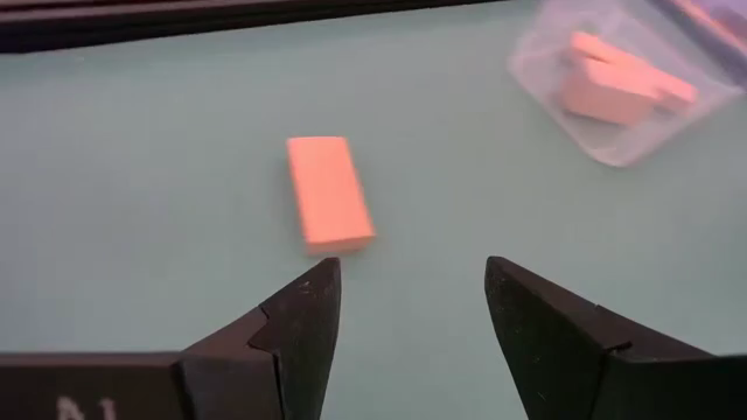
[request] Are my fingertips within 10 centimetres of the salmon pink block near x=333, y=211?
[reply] Yes.
